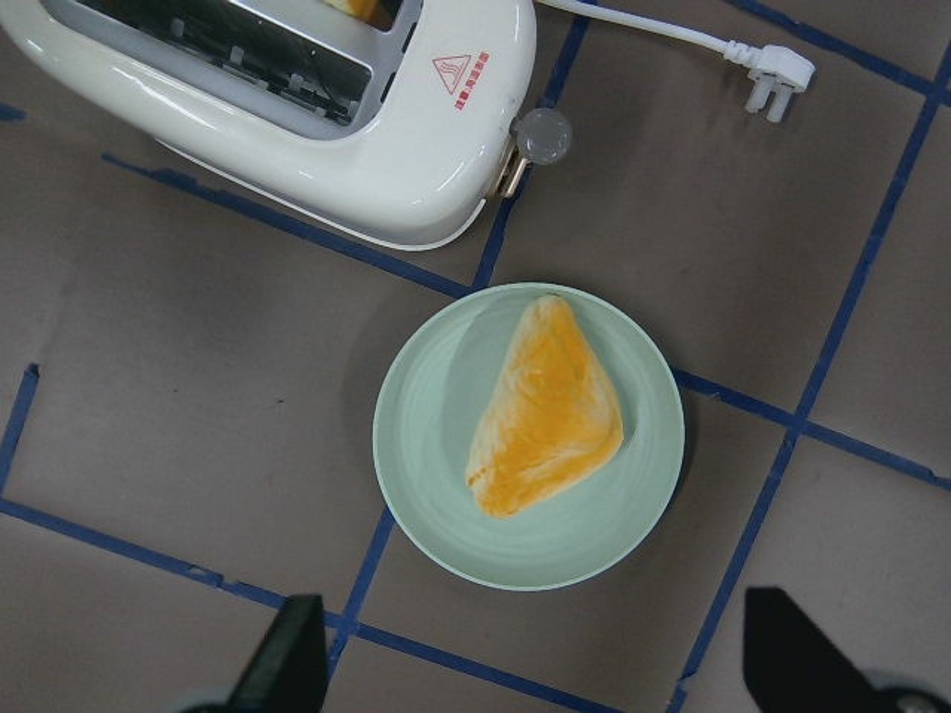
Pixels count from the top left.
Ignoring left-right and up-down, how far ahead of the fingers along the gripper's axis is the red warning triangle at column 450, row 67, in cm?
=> Something like 13.9cm.
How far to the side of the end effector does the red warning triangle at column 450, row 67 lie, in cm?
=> Looks like 2.4cm left.
